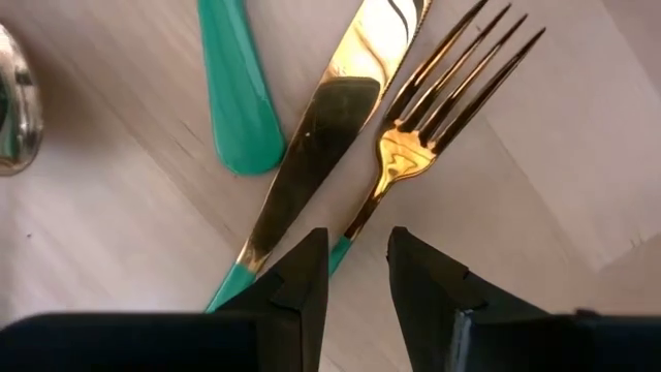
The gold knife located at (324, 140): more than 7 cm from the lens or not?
yes
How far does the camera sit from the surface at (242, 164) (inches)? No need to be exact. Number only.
4
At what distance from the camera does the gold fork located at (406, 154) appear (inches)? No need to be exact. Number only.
4
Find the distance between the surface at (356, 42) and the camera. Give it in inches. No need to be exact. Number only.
4
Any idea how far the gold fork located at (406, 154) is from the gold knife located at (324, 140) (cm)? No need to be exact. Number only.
3
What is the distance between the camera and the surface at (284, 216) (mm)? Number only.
114
